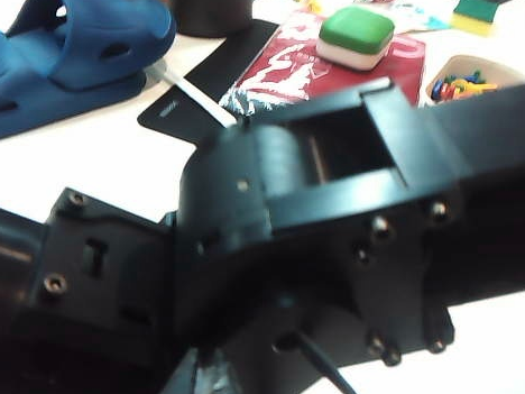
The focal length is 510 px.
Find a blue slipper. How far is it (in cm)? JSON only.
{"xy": [76, 51], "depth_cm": 52.1}
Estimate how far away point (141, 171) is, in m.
0.50
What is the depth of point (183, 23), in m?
0.74
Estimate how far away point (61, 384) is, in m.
0.13
